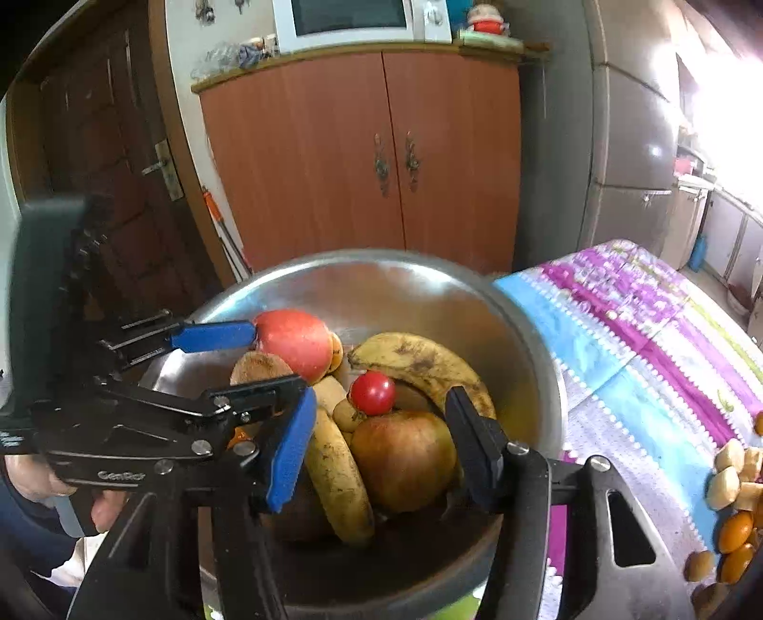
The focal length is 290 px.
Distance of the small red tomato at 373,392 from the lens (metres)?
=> Roughly 0.170 metres.
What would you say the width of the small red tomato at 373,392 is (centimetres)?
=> Roughly 2.8 centimetres.
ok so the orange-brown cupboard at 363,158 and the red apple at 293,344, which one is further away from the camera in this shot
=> The orange-brown cupboard.
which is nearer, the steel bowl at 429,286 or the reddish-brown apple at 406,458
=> The reddish-brown apple.
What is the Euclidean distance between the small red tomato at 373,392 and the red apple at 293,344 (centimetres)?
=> Roughly 6.5 centimetres.
